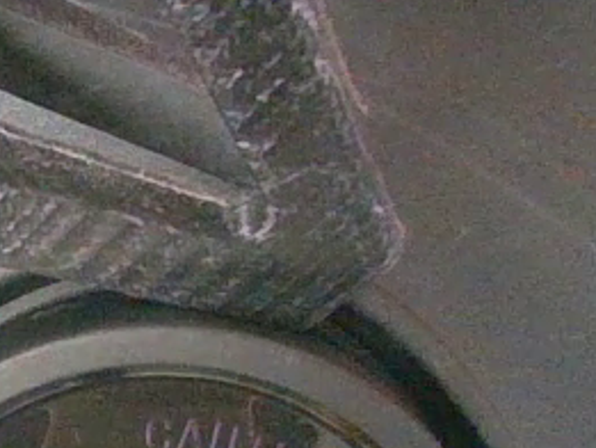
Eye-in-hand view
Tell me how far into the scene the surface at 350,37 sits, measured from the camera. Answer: 21.4 cm
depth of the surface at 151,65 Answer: 11.1 cm
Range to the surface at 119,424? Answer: 8.6 cm
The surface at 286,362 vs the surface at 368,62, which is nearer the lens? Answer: the surface at 286,362
